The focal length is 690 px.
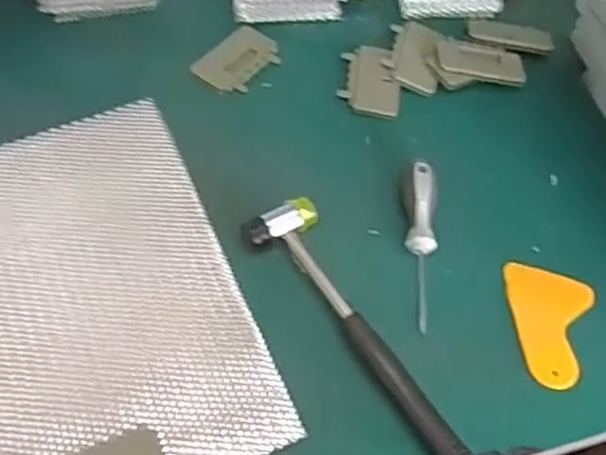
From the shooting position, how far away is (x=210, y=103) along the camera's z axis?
632 millimetres

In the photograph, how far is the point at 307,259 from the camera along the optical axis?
1.794 feet

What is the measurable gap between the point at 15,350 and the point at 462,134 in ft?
1.499

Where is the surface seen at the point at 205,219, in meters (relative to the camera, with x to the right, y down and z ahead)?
(-0.079, -0.007, 0.555)

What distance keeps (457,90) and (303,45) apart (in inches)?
6.19

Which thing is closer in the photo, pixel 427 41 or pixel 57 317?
pixel 57 317

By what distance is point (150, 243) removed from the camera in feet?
1.797

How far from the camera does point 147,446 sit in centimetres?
46.1

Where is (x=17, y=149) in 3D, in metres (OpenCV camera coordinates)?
(-0.240, -0.066, 0.576)

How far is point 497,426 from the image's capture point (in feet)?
2.290

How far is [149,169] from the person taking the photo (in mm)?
575

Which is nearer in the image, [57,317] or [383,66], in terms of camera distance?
[57,317]

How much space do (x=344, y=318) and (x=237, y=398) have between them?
0.100 meters

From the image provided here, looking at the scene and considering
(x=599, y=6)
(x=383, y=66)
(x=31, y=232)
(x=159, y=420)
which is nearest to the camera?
(x=159, y=420)

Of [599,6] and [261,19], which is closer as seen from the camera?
[599,6]

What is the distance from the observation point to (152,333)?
1.678 ft

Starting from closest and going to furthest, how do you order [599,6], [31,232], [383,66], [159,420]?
[159,420] < [31,232] < [599,6] < [383,66]

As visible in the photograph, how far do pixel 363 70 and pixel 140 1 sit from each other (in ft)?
0.751

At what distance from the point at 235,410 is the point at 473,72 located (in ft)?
1.320

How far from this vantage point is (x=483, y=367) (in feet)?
2.332

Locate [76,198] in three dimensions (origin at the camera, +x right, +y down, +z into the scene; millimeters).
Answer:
(-185, -24, 558)

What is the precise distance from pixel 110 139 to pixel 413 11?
34.6 centimetres

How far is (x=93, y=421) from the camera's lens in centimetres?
46.8
